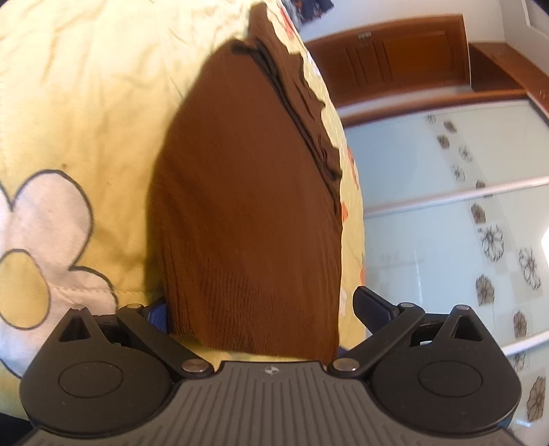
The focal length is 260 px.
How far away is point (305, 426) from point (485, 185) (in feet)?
4.818

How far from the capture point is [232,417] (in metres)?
0.042

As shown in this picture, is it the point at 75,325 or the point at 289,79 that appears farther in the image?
the point at 289,79

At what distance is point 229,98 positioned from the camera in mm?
218

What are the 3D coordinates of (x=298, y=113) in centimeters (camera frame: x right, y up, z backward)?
(4.2, 18.0, -37.4)

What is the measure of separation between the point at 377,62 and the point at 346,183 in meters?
2.287

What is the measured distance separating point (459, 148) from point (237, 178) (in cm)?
154.3

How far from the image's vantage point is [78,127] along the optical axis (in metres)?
0.092

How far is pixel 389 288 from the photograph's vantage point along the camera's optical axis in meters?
0.980

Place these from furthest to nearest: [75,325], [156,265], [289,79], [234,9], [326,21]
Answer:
[326,21] > [289,79] > [234,9] > [156,265] > [75,325]

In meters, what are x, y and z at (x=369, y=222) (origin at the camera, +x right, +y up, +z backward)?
(0.480, 0.031, -1.192)

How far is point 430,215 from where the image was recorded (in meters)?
1.044

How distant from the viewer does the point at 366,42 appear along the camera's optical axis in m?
1.927

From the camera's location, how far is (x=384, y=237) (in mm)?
1113

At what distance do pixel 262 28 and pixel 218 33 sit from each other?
14.8 cm

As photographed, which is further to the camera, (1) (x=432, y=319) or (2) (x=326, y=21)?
(2) (x=326, y=21)

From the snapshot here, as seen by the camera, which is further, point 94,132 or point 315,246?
point 315,246

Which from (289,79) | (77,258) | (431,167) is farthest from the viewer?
(431,167)

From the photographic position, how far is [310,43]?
2.041 metres

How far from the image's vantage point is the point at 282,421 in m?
0.041

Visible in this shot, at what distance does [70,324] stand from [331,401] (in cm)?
9.1

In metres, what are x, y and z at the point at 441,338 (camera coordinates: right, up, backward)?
(0.055, -0.036, -0.064)

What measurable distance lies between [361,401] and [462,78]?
133.37 inches
